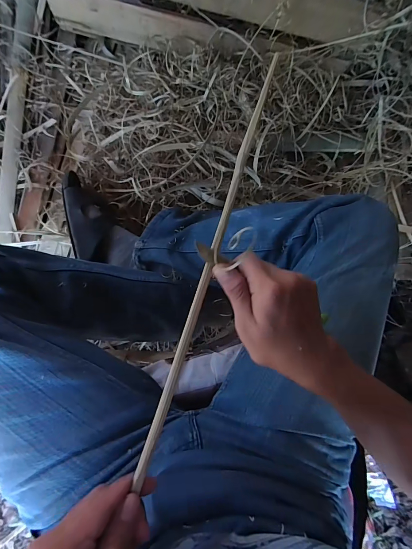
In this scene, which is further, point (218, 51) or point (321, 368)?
point (218, 51)

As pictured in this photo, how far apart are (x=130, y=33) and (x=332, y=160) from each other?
0.48 metres

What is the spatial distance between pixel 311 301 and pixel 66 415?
0.29m

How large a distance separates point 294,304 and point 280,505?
0.672 ft

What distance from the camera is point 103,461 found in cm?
32.7

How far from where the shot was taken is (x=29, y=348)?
1.157 feet

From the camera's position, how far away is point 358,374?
31.1cm

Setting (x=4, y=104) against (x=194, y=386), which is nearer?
(x=194, y=386)

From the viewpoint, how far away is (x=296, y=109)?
580mm

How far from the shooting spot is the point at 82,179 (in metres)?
0.62

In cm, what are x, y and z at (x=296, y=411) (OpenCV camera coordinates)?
(10.7, 16.2, 34.9)

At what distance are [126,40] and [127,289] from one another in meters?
0.52

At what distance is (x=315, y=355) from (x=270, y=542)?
16.8 cm

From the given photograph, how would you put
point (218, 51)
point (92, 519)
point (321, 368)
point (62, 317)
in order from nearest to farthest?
point (92, 519) → point (321, 368) → point (62, 317) → point (218, 51)

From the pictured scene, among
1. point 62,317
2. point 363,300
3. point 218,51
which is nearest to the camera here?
point 363,300

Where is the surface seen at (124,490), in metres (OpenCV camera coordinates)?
(-0.060, 0.161, 0.220)

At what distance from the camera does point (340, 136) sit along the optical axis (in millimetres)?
589

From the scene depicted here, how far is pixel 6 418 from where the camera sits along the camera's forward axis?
32.5 cm

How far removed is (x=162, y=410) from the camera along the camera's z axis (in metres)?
0.24

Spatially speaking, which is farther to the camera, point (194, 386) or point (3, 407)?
point (194, 386)

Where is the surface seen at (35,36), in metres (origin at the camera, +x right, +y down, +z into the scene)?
(-0.339, -0.472, 0.589)

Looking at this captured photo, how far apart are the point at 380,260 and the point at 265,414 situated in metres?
0.24

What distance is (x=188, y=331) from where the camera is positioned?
0.25 m
